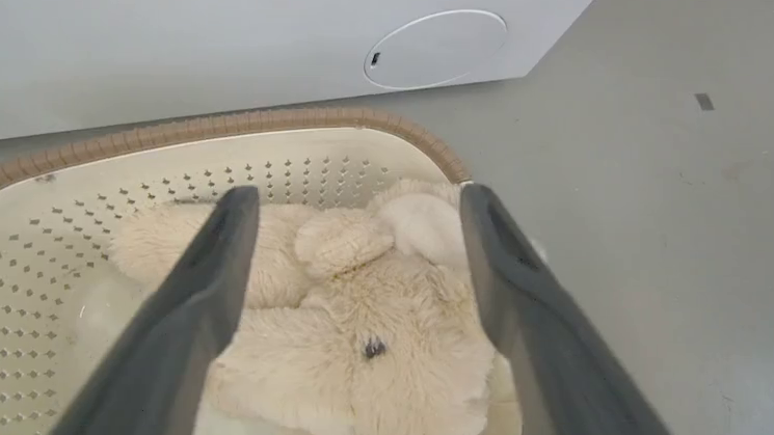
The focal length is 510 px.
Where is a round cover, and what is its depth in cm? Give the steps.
Position in the image: (437, 47)
Edges: (363, 69), (507, 33)
Apparent span = sqrt((507 - 363)^2 + (69 - 33)^2) = 148 px
Actual span: about 11.5 cm
Distance = focal length * actual span / apparent span = 510 * 11.5 / 148 = 39.6 cm
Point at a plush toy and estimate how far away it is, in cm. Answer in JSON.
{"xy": [352, 318], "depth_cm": 25.0}
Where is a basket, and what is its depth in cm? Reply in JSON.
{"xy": [10, 169], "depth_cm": 25.7}
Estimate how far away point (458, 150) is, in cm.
47.6
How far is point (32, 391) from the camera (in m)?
0.32
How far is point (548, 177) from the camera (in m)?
0.48
